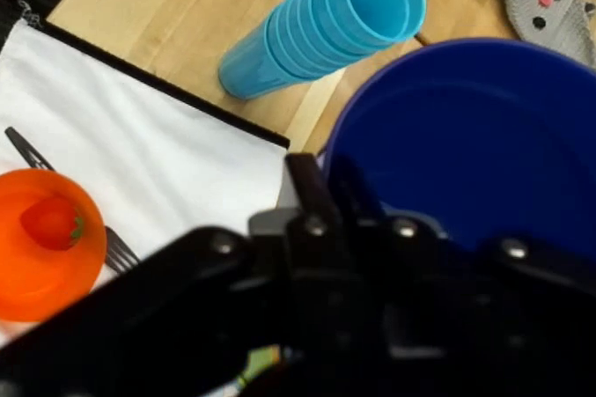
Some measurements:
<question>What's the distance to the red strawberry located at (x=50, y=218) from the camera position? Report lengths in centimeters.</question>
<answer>roughly 52.2 centimeters</answer>
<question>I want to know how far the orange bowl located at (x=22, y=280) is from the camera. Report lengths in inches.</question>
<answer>roughly 20.8 inches</answer>
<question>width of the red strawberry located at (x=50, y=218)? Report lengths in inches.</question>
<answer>roughly 1.6 inches</answer>
